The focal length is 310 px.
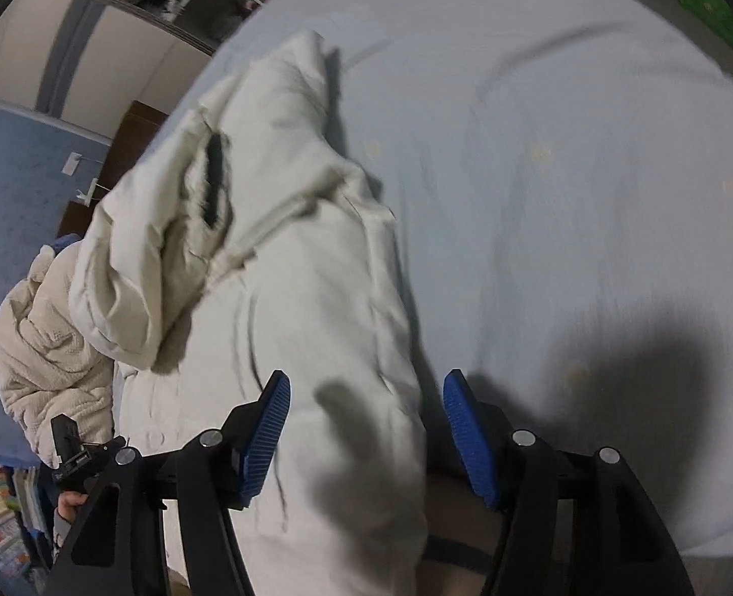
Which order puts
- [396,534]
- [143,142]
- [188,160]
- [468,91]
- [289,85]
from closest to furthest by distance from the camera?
[396,534] < [468,91] < [289,85] < [188,160] < [143,142]

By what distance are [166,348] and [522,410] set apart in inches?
15.11

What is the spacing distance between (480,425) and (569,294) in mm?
79

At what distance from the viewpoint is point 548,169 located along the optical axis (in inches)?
5.23

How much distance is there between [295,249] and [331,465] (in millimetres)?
117

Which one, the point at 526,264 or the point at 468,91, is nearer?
the point at 526,264

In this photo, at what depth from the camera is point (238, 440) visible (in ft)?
0.250

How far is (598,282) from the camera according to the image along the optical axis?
11.1 cm

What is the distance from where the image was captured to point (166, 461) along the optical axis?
6.8 cm

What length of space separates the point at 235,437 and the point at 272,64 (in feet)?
1.041

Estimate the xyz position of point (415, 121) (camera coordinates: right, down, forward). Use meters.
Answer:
(0.033, -0.121, 0.189)

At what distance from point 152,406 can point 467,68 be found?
489 mm

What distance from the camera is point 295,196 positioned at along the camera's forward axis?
192 millimetres

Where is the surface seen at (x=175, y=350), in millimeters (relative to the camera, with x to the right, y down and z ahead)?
(-218, 60, 305)

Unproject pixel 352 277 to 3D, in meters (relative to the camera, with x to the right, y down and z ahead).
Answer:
(-0.007, -0.010, 0.156)

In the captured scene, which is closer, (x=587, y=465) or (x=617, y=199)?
(x=587, y=465)

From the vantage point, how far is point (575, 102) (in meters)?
0.124

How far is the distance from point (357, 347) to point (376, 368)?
0.52 inches

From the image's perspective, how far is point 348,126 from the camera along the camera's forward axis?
0.228 m

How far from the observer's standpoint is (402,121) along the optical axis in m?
0.196

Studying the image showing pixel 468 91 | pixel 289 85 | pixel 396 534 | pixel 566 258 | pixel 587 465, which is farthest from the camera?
pixel 289 85

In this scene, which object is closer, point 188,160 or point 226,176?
point 226,176

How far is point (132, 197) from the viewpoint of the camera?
254 millimetres
